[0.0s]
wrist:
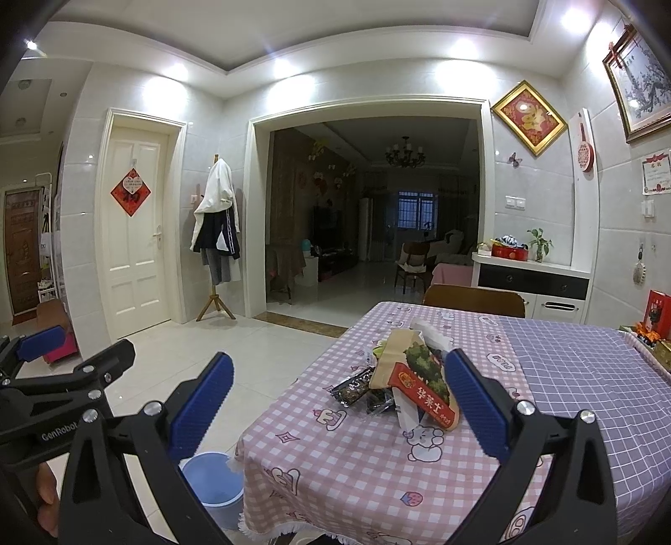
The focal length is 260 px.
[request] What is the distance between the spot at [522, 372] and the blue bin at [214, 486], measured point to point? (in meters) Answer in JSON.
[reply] {"estimate_m": 1.08}
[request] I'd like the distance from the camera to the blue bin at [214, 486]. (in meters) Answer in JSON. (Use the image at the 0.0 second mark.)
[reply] {"estimate_m": 0.66}
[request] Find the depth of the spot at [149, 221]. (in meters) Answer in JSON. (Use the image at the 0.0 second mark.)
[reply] {"estimate_m": 2.05}
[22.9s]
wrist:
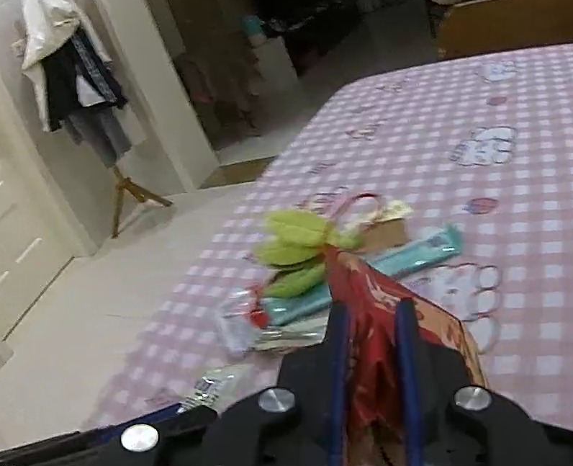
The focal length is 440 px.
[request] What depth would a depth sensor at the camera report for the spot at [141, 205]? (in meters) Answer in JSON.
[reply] {"estimate_m": 2.88}
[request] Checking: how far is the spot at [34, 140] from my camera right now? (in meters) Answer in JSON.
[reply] {"estimate_m": 2.24}
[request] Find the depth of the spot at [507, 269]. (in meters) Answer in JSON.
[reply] {"estimate_m": 0.27}
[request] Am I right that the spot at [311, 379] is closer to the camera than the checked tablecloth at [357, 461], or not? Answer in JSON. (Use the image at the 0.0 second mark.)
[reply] {"estimate": false}
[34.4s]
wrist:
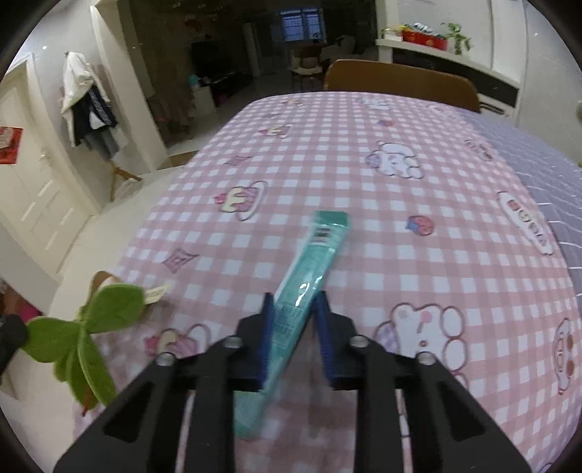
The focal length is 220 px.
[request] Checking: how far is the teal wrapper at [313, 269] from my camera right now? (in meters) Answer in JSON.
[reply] {"estimate_m": 0.14}
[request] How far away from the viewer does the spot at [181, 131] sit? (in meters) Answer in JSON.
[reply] {"estimate_m": 2.36}
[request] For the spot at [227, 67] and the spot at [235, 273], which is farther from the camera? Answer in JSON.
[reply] {"estimate": "spot at [227, 67]"}
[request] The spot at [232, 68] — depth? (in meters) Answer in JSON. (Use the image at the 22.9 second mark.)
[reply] {"estimate_m": 2.82}
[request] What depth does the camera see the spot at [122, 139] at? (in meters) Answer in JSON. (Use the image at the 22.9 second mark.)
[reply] {"estimate_m": 2.21}
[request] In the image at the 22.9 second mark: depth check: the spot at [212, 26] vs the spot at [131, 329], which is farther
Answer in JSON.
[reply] {"estimate": "spot at [212, 26]"}
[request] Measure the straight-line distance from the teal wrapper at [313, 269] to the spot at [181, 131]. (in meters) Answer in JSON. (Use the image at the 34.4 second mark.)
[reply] {"estimate_m": 3.01}
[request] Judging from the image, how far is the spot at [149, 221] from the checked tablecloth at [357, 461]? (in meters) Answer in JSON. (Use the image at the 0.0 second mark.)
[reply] {"estimate_m": 2.73}
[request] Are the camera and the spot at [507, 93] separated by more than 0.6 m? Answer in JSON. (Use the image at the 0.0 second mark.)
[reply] {"estimate": true}
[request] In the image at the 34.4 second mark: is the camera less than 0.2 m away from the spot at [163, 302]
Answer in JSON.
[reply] {"estimate": true}
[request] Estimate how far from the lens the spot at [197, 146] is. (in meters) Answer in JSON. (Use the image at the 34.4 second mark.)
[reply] {"estimate_m": 2.10}
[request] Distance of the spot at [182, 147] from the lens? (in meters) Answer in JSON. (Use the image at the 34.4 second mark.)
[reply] {"estimate_m": 2.19}
